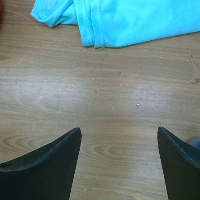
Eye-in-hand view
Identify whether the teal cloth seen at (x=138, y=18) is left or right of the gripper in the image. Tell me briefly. For the teal cloth seen at (x=138, y=18), it's right.
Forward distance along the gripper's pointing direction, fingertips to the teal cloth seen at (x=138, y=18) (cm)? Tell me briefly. Estimated 20.2 cm.
